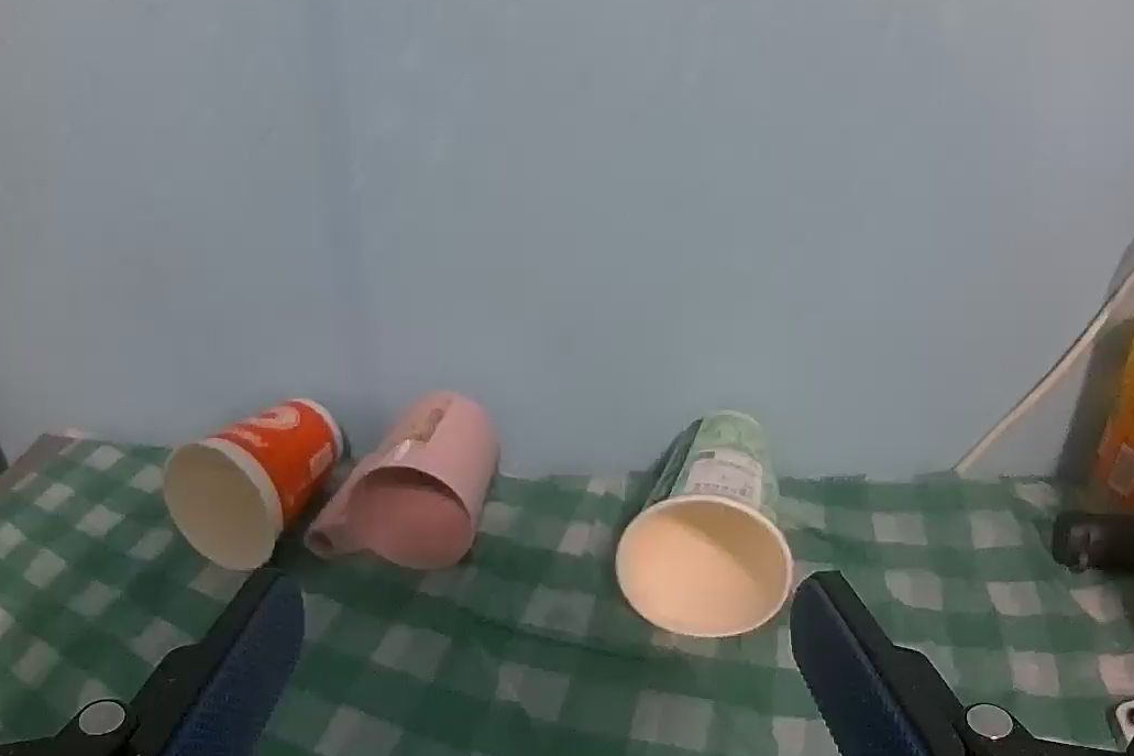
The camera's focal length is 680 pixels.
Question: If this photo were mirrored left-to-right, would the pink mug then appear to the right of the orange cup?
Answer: No.

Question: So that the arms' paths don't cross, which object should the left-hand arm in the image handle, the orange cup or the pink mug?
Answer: The orange cup.

